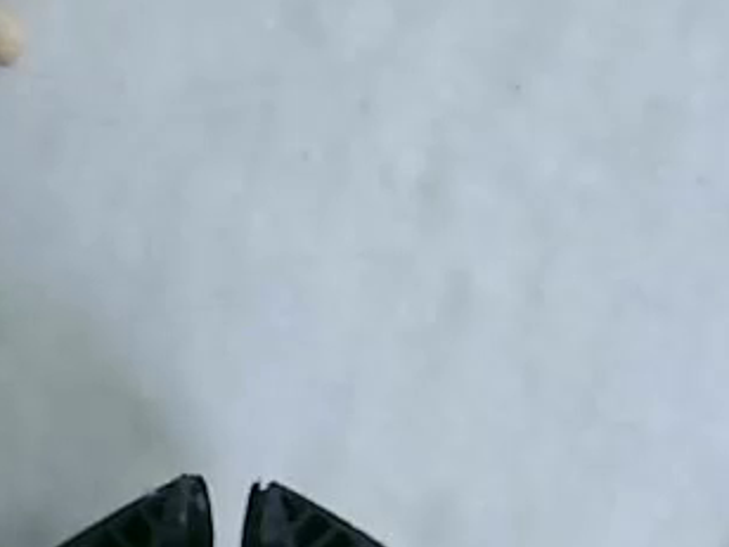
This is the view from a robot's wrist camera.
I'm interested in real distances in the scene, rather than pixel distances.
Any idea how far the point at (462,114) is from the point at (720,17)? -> roughly 5.2 cm
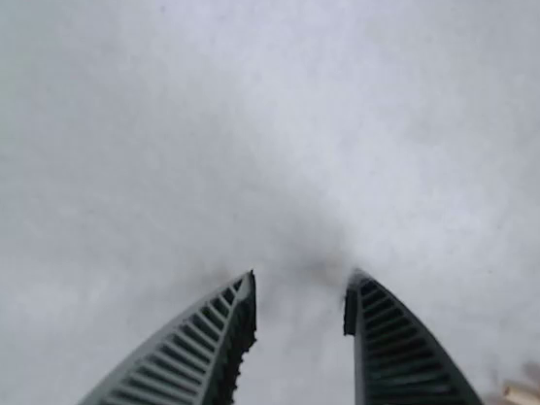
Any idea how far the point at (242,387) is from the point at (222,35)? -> roughly 8.9 cm
